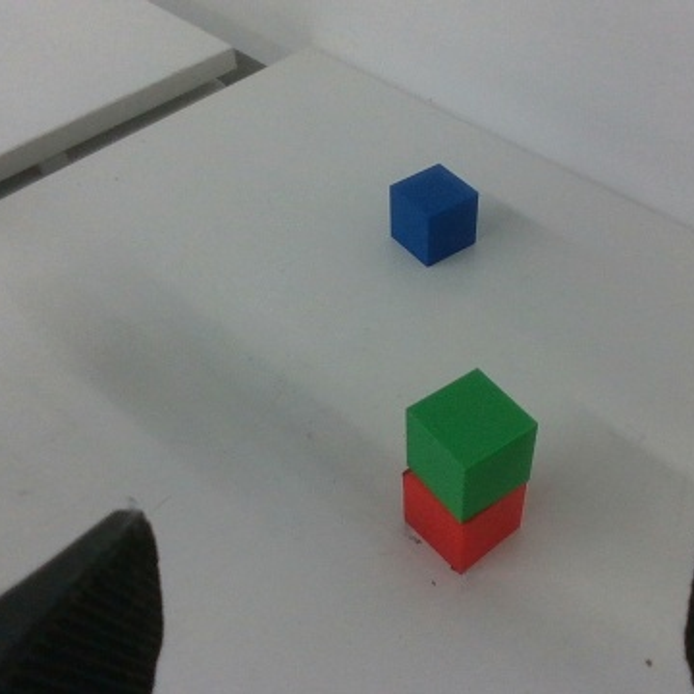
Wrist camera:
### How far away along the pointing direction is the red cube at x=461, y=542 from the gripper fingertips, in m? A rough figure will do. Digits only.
0.31

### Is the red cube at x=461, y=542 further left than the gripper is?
no

